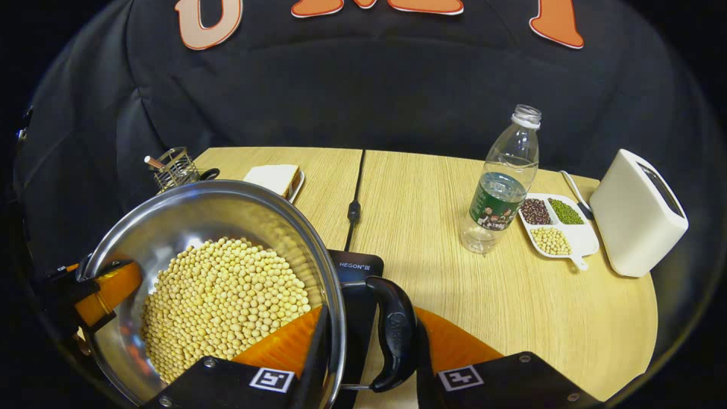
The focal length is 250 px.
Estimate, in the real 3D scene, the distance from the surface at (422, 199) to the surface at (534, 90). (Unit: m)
0.403 m
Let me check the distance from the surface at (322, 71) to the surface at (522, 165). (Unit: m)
0.459 m
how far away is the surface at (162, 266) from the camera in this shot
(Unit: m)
0.194 m
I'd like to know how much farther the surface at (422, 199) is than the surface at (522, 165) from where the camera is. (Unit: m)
0.207 m
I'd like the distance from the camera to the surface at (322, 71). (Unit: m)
0.461 m
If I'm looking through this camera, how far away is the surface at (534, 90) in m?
0.393 m
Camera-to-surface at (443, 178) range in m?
0.464 m
